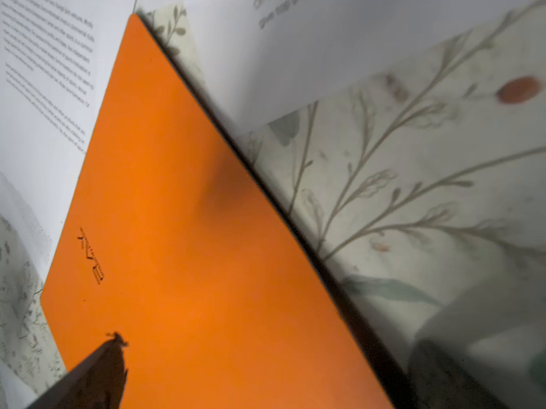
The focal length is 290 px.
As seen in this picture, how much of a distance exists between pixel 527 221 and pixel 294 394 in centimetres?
10.0

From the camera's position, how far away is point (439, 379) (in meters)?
0.086

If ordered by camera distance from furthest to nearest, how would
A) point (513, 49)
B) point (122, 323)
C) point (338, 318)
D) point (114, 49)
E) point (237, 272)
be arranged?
point (122, 323), point (114, 49), point (237, 272), point (338, 318), point (513, 49)

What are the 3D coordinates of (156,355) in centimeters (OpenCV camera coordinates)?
(-7.1, 8.5, 18.1)

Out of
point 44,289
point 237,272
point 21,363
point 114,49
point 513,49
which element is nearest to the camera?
point 513,49

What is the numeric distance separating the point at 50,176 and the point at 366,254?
257mm

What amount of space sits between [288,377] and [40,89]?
253mm

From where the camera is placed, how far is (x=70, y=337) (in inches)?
10.60

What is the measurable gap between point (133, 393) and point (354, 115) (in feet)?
0.748

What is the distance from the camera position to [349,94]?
0.091 meters

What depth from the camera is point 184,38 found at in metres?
0.124

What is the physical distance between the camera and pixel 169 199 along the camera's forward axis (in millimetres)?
147

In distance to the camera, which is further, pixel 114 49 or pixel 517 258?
pixel 114 49

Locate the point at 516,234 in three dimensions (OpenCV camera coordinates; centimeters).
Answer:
(6.2, 0.7, 7.5)

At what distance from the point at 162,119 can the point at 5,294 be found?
460 millimetres

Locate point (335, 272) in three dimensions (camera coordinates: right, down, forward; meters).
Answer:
(0.022, 0.023, 0.107)

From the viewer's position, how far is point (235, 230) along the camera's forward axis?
0.412 ft

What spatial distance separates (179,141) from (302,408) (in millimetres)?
119

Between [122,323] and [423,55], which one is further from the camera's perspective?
[122,323]

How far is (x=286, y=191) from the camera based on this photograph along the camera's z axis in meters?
0.112

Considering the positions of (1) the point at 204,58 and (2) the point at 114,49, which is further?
(2) the point at 114,49

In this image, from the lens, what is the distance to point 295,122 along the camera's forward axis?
104 mm

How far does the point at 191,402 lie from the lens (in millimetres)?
168
